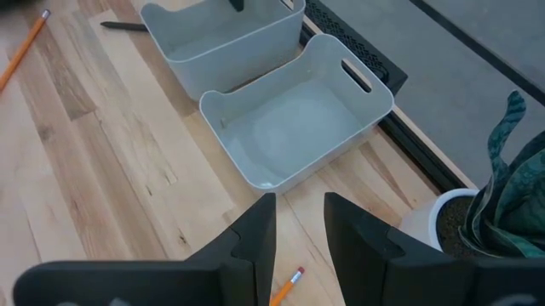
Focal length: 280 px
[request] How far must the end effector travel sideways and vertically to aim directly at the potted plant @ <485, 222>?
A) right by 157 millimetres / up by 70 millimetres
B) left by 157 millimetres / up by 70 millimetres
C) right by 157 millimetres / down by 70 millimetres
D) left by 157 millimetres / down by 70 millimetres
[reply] C
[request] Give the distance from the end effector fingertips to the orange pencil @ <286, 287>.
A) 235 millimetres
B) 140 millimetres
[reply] A
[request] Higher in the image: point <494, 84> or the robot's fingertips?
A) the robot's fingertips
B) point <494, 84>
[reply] B
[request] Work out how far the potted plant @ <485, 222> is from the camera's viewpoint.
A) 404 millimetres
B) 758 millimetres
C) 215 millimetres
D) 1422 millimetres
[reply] C
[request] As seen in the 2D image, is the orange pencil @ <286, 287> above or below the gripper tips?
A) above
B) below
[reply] B
